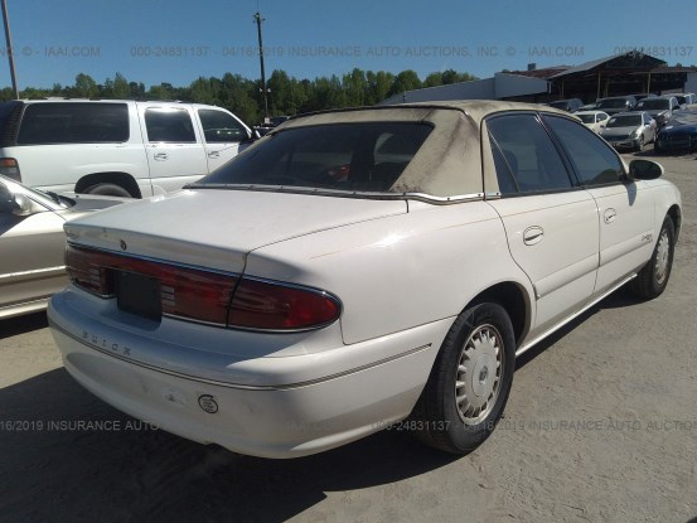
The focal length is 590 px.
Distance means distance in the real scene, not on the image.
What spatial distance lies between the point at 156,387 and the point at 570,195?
2551mm

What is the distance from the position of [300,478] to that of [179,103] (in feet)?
23.9

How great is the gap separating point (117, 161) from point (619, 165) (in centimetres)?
607

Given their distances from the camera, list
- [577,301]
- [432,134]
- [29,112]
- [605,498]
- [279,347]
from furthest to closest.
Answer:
[29,112] > [577,301] > [432,134] > [605,498] > [279,347]

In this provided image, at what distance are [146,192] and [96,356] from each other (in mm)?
6011

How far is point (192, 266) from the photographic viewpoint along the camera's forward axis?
222cm

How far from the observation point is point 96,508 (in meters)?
2.49

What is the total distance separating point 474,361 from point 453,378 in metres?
0.22

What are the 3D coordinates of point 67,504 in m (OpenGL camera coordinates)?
(-1.20, -1.04, -2.53)

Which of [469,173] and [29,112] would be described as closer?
[469,173]

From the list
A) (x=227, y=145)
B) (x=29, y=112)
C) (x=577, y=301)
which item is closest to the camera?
(x=577, y=301)

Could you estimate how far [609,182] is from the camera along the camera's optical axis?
4.05m

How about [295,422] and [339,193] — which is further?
[339,193]

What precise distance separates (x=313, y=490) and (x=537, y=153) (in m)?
2.31

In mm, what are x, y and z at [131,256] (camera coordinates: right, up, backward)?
(-890, 20, -2446)

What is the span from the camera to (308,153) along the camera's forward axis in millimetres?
3270

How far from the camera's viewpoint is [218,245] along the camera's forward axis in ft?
7.10

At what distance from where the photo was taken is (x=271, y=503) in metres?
2.52

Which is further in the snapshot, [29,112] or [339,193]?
[29,112]

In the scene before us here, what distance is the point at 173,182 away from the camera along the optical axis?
843cm

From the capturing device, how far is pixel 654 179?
4513 millimetres

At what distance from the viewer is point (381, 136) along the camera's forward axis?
3.09 meters

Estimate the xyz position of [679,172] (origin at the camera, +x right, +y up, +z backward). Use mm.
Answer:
(8942, 2413, -15720)
